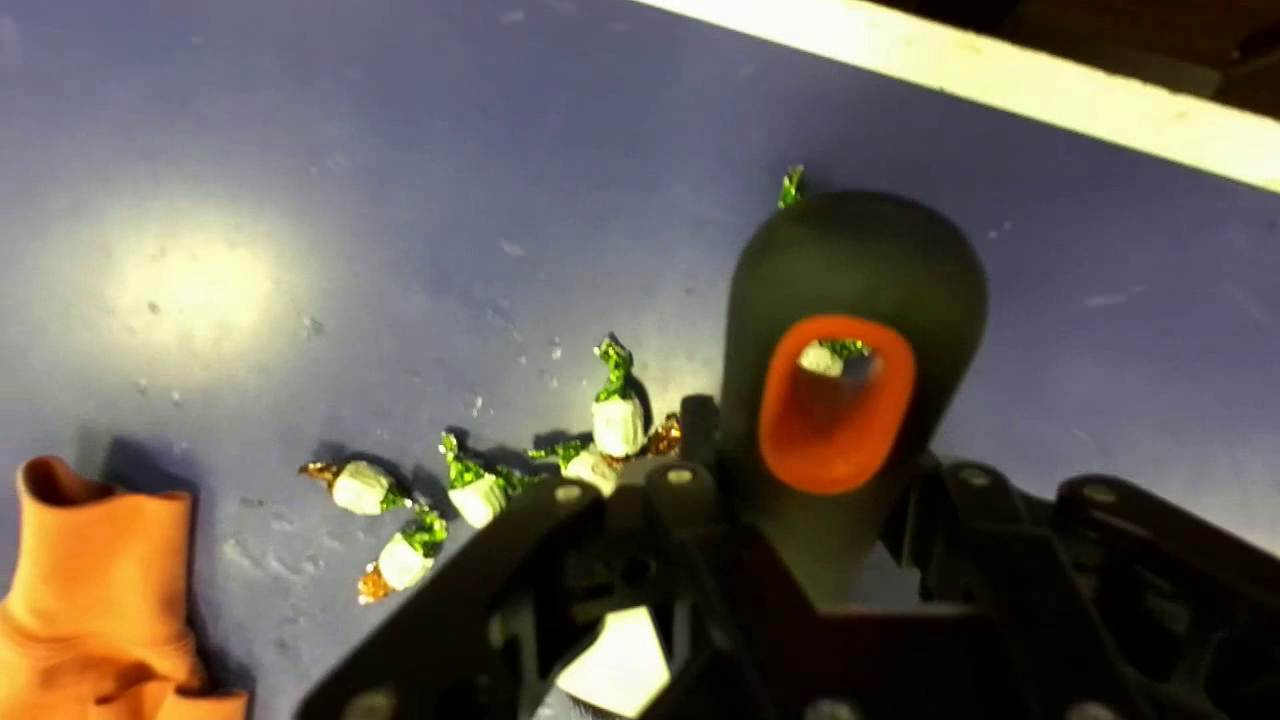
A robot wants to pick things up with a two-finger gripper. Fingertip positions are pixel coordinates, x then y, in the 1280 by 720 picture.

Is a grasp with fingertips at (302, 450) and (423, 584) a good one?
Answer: Yes

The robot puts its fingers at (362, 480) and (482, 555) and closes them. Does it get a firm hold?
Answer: No

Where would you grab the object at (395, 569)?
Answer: [[303, 443], [436, 575]]

